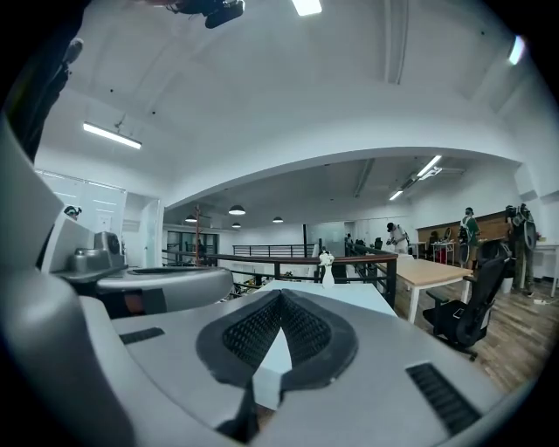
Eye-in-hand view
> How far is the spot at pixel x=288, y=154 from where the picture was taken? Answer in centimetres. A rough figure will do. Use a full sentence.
From the viewpoint of this photo, the spot at pixel x=288, y=154 is 156 cm away.
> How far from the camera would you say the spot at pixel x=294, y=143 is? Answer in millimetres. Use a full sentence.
From where the picture was taken, the spot at pixel x=294, y=143 is about 1552 mm away.
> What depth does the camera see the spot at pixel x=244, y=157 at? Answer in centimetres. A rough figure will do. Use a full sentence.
Relative to the camera, the spot at pixel x=244, y=157 sits at a depth of 188 cm.
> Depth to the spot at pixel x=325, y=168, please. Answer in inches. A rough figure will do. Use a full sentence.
In this image, the depth of the spot at pixel x=325, y=168 is roughly 159 in.
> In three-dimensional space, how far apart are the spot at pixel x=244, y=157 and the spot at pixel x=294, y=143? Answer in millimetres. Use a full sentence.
The spot at pixel x=294, y=143 lies at a distance from the spot at pixel x=244, y=157 of about 821 mm.
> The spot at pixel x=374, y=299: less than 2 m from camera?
Yep
